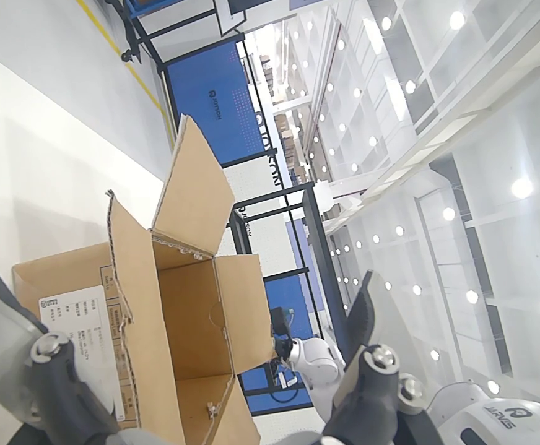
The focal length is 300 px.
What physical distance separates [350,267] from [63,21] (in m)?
6.134

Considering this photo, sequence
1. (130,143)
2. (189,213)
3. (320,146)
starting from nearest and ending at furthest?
(189,213) → (130,143) → (320,146)

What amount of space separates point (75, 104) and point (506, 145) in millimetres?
5034

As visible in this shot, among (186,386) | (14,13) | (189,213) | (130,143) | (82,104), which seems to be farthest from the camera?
(130,143)

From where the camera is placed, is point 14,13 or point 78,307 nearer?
point 78,307

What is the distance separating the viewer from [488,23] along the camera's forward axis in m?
3.876

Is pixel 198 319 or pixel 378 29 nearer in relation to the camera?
pixel 198 319

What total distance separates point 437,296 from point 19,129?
624.1cm

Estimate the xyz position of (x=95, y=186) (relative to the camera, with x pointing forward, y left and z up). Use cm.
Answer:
(46.0, 28.7, 6.2)

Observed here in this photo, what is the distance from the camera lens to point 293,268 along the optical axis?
334.3 centimetres

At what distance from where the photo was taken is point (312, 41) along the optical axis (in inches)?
214.95

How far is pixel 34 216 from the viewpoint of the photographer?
31.0 cm

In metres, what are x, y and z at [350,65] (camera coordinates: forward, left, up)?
(5.683, -1.365, 2.706)

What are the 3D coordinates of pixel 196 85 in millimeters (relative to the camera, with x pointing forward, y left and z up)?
(3761, 906, 1695)

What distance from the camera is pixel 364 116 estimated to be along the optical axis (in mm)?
5861

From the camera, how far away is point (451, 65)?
173.81 inches

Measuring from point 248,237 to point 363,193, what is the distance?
500.2 cm

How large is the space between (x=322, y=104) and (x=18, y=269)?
21.651 feet

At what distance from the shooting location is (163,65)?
375.3 centimetres

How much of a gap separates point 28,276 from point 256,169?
11.392 ft

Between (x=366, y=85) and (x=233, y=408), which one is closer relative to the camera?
(x=233, y=408)

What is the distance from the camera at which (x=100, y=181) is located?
481mm

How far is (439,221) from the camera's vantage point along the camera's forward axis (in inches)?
210.21
